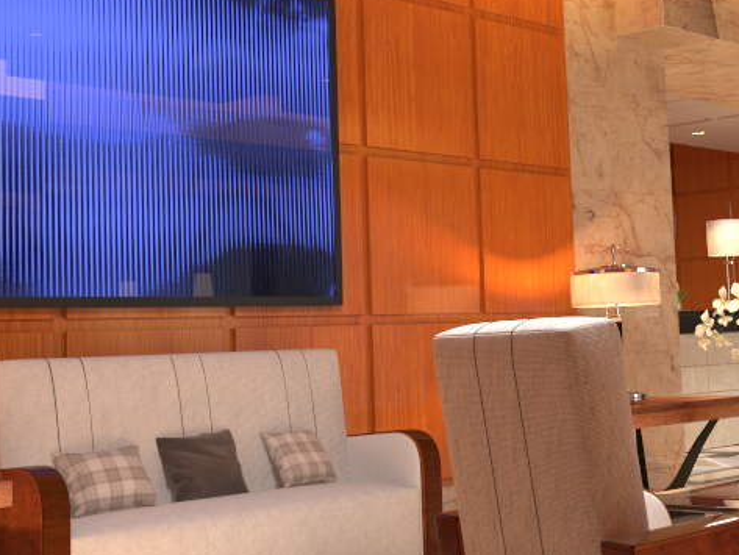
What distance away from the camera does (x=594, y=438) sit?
2.44m

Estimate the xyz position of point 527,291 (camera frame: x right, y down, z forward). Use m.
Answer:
(0.84, 0.08, 7.35)

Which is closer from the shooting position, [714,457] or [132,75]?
[132,75]

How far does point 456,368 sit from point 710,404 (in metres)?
4.46

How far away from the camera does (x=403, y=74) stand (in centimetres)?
681

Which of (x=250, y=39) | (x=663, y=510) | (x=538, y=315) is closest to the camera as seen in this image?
(x=663, y=510)

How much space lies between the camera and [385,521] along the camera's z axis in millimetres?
5509

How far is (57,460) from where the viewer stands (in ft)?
16.5

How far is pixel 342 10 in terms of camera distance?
21.5 feet

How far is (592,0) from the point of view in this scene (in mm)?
8004

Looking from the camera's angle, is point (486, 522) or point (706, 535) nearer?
point (706, 535)

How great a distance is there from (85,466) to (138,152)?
4.38 ft

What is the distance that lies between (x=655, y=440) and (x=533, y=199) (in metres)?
1.75

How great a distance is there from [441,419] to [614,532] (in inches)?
174

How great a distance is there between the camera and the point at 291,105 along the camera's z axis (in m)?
6.23

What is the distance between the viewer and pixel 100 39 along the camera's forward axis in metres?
5.57

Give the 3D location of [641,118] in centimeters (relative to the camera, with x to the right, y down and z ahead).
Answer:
(165, -97, 827)

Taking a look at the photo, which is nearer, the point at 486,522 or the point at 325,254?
the point at 486,522

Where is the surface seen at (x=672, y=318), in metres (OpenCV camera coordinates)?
(1.85, 0.25, 8.35)

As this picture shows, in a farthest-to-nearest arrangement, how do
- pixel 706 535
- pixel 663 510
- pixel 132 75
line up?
pixel 132 75, pixel 663 510, pixel 706 535

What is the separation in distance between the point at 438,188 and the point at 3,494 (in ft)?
10.4

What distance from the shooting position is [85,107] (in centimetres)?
551

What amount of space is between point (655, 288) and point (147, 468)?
9.06 ft
